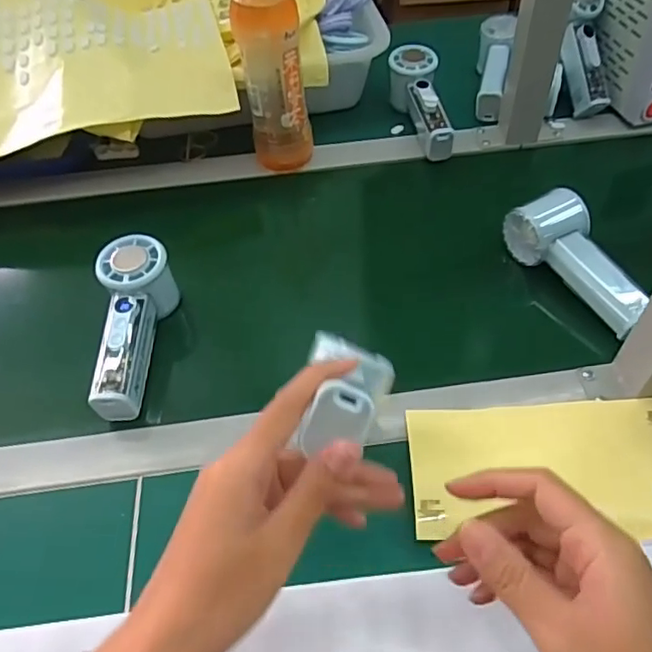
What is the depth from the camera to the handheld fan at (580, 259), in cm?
49.3
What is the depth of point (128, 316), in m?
0.45
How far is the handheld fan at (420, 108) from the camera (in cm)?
65.8
